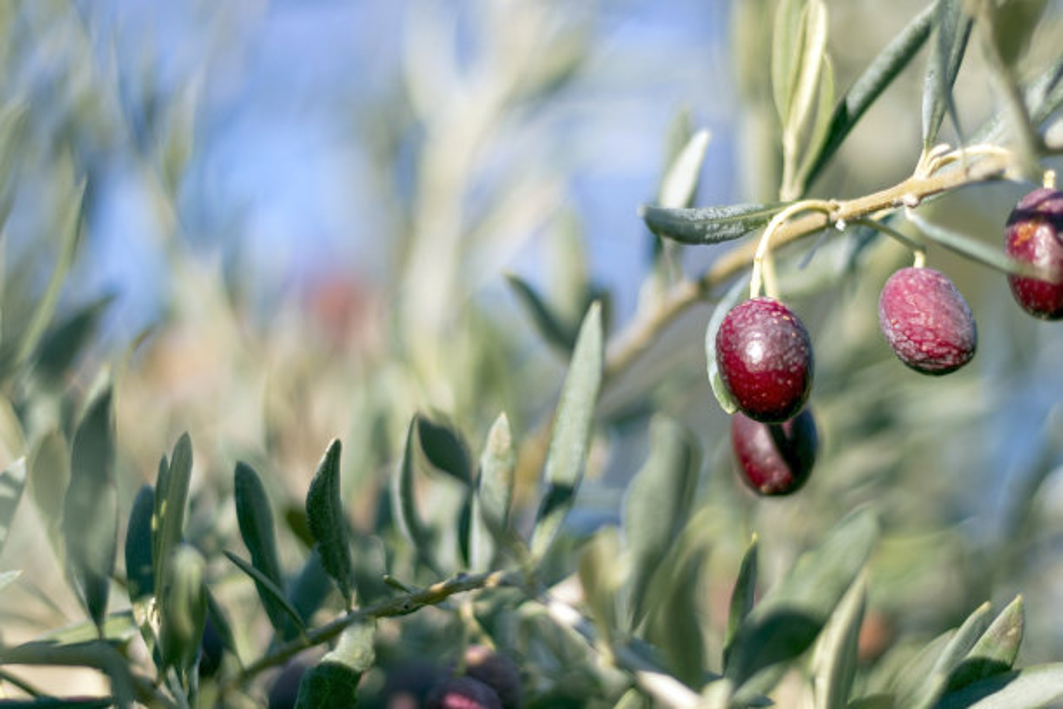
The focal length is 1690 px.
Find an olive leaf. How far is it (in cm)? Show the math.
Position in the image: (570, 431)
Opposite edges: (541, 558), (598, 304)
Apparent size = √((598 - 541)² + (558 - 304)²) = 260 px
Real size ≈ 4.5 cm
Depth = focal length × real size / apparent size = 1690 × 4.5 / 260 = 29.2 cm
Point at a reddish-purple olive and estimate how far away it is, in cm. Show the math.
Position in the image: (765, 358)
Opposite edges: (751, 299), (780, 421)
Apparent size = √((780 - 751)² + (421 - 299)²) = 125 px
Real size ≈ 2.0 cm
Depth = focal length × real size / apparent size = 1690 × 2.0 / 125 = 27.0 cm
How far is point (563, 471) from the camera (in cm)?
29.2
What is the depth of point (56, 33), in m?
0.41
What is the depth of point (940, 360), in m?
0.27
